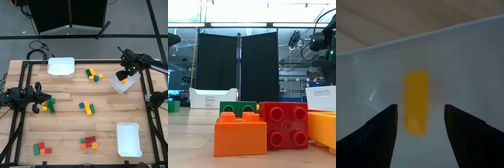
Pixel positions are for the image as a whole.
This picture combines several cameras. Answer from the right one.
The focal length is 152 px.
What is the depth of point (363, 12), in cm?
17.9
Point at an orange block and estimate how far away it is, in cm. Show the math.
Location: (416, 102)
Endpoints: (416, 71), (416, 134)
Size in the image = 134 − 71 = 63 px
True size ≈ 6.4 cm
Distance from the camera = focal length × true size / size in the image = 152 × 6.4 / 63 = 15.4 cm
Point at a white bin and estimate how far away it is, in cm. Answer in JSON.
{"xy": [480, 65], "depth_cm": 17.6}
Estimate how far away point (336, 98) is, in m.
0.192
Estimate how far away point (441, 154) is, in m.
0.193
